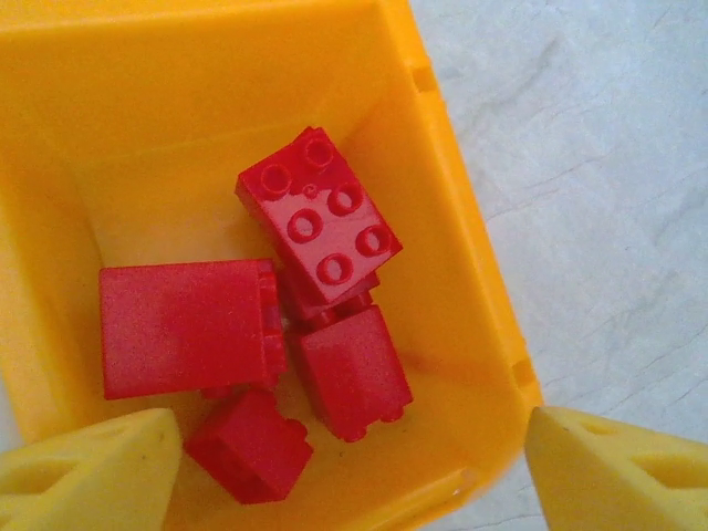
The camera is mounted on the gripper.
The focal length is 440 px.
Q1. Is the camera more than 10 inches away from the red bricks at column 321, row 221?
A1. No.

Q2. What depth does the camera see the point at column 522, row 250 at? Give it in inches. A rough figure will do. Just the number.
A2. 9

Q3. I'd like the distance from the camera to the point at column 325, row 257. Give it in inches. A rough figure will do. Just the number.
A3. 5

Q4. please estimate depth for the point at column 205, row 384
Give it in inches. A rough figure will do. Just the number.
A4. 4

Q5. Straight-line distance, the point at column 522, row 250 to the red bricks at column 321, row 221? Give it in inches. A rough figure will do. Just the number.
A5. 5

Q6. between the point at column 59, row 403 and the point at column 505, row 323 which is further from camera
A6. point at column 505, row 323

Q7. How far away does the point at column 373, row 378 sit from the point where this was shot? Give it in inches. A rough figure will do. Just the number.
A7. 6

